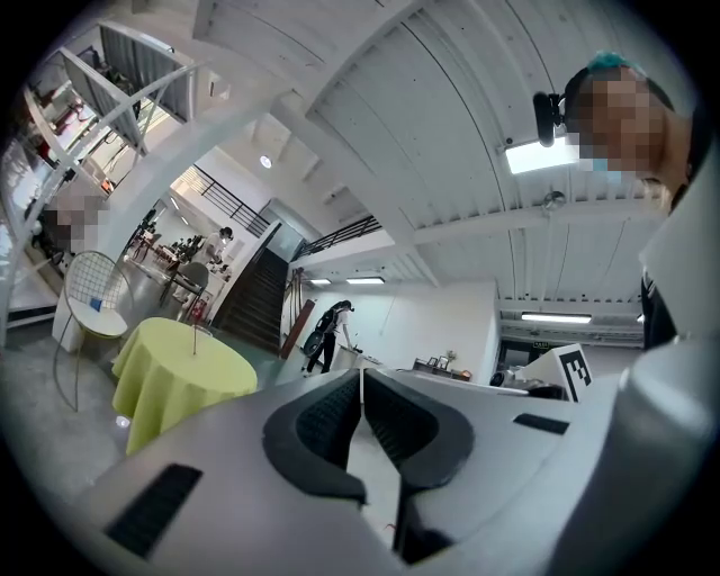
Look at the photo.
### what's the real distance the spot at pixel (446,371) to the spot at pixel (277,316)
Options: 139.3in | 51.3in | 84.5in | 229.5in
139.3in

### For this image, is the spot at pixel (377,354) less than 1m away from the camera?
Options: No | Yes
No

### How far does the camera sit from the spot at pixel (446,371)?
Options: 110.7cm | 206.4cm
206.4cm

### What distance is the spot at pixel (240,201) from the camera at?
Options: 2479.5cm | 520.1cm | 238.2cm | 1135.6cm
520.1cm

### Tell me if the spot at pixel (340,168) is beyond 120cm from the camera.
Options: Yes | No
Yes

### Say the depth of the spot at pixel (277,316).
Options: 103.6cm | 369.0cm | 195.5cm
369.0cm

